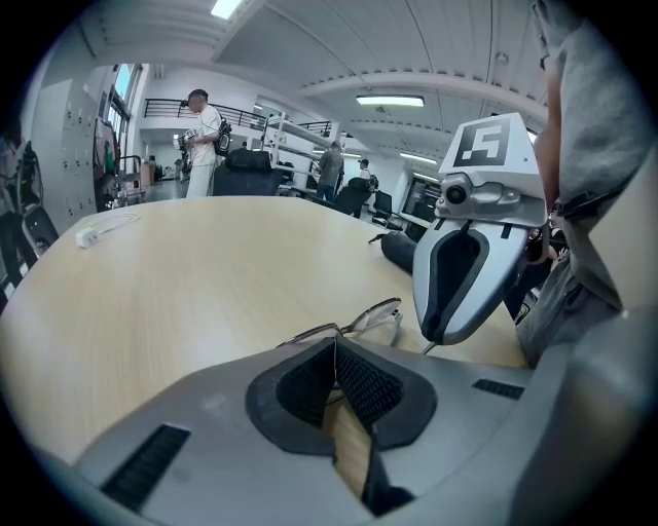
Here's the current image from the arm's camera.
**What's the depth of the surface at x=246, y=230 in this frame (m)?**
0.307 m

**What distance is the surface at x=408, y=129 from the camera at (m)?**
2.980 m

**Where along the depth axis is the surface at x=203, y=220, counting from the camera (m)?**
0.302 m

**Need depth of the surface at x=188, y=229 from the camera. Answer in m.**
0.246 m

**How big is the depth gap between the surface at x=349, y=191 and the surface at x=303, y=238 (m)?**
1.255 m

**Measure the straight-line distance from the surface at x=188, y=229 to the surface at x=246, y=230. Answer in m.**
0.122 m

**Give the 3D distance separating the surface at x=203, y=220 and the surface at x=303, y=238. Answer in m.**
0.251 m

